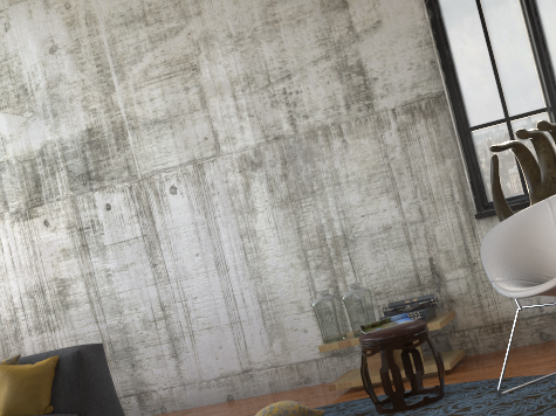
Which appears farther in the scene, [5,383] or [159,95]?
[159,95]

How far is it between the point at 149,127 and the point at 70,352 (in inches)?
112

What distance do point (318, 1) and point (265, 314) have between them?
2389mm

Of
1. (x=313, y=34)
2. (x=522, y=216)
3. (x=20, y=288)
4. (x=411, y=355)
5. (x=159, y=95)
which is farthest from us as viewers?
(x=20, y=288)

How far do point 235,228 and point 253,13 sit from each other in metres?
1.64

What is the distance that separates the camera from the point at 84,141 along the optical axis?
841 cm

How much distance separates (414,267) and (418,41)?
162 cm

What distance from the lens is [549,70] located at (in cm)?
709

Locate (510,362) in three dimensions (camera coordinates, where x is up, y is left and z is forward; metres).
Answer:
(-1.01, -1.51, 6.69)

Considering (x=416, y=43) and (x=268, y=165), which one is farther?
(x=268, y=165)

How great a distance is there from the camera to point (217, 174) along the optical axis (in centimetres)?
799

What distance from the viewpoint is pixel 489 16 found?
7.23m

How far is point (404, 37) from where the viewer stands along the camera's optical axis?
24.2 ft

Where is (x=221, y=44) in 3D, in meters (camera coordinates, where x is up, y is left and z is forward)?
(1.24, 0.43, 7.90)

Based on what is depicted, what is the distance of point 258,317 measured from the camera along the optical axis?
7947 millimetres

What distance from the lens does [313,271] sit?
7751 millimetres

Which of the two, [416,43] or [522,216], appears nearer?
[522,216]

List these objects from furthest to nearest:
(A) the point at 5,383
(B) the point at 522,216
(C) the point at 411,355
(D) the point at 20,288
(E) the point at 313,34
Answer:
(D) the point at 20,288 > (E) the point at 313,34 > (C) the point at 411,355 > (B) the point at 522,216 > (A) the point at 5,383

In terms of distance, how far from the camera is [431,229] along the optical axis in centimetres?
739

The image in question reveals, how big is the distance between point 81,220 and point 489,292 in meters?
3.34

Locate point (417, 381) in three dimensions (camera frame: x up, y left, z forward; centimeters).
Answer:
(-107, -86, 639)

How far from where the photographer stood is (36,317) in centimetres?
869

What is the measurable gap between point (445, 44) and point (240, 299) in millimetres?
2470
